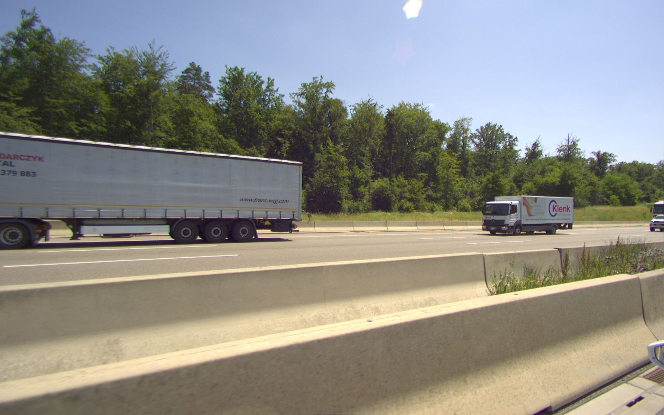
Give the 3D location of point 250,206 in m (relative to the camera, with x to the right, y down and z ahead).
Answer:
(-4.09, -0.15, 16.59)

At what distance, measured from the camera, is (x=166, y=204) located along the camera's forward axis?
14.8 metres

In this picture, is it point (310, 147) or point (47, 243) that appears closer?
point (47, 243)

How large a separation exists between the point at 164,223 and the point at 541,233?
972 inches

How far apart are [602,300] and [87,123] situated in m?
81.6

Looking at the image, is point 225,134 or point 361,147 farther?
point 361,147

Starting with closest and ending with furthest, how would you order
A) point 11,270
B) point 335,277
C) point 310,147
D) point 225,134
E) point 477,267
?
point 335,277, point 477,267, point 11,270, point 225,134, point 310,147

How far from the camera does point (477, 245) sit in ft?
51.3

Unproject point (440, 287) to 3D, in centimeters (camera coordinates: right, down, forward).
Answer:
(157, 112, 507)

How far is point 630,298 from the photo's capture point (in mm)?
3781

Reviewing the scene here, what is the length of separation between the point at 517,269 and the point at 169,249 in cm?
1108

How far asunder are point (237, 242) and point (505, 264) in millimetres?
12431

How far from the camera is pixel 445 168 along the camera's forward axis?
67342mm

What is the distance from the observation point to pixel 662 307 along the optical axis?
428 cm

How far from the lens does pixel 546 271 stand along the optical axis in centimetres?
546

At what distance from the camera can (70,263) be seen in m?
9.12

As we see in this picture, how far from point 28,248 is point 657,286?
16.7 meters

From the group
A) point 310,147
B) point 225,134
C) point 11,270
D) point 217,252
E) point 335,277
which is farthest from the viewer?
point 310,147

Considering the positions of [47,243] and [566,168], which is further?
[566,168]

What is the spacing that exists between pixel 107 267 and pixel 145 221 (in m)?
6.70

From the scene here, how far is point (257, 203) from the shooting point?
16.8 metres

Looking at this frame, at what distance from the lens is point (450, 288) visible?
511 cm

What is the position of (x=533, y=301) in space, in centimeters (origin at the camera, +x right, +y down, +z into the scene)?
(164, 72, 280)
